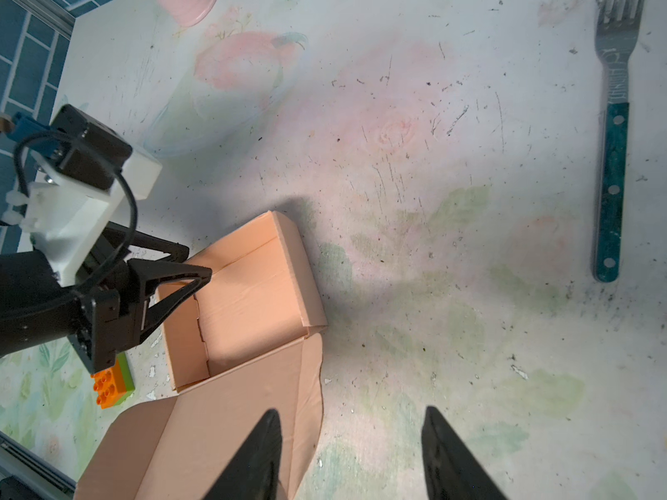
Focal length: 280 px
Comparing how far the surface at (x=392, y=107) and the surface at (x=299, y=125) are from the camera, the farther is the surface at (x=299, y=125).
Comparing how far the surface at (x=495, y=213) and the surface at (x=376, y=17) are from the camera, the farther is the surface at (x=376, y=17).
Comparing how far the surface at (x=371, y=234) and the surface at (x=21, y=86) are from the camera, the farther is the surface at (x=21, y=86).
The z-distance from the camera to the surface at (x=351, y=446) is 0.23 m.
